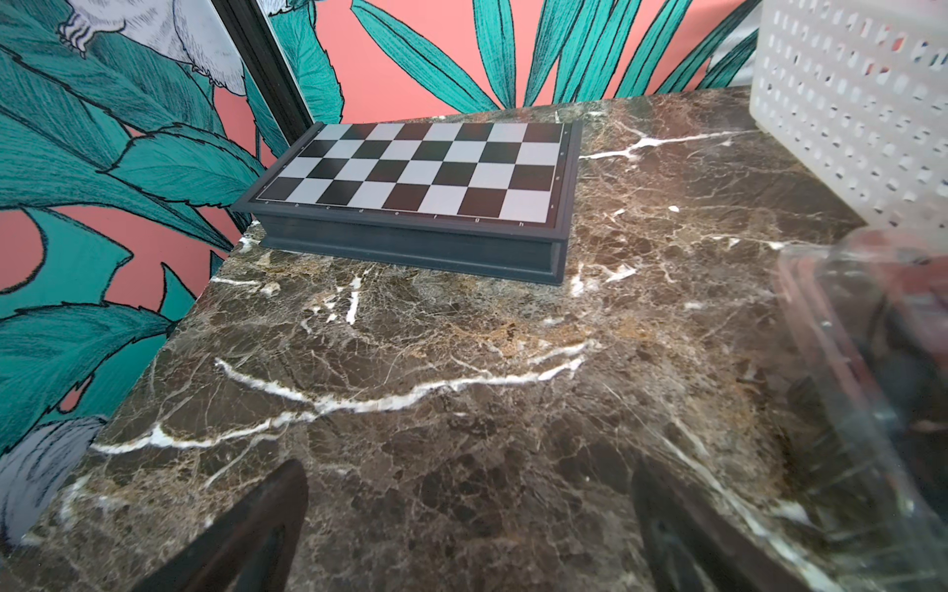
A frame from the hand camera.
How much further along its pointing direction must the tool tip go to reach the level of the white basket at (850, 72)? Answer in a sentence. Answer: In the pointing direction, the distance still to close between the jaws and the white basket at (850, 72) is 154 millimeters.
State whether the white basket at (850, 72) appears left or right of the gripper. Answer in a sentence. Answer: In this image, the white basket at (850, 72) sits on the gripper's right.
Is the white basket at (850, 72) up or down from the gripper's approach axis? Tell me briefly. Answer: Go up.
